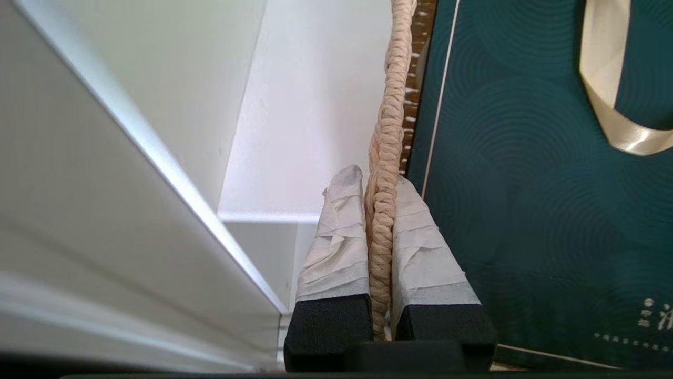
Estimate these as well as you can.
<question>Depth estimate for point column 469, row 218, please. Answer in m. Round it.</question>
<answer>0.18</answer>
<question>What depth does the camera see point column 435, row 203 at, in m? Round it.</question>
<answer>0.18</answer>
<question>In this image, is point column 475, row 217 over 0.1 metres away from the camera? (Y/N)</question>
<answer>Y</answer>
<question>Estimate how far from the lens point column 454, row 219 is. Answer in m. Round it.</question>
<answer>0.18</answer>
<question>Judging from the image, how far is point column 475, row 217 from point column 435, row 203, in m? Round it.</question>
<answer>0.02</answer>
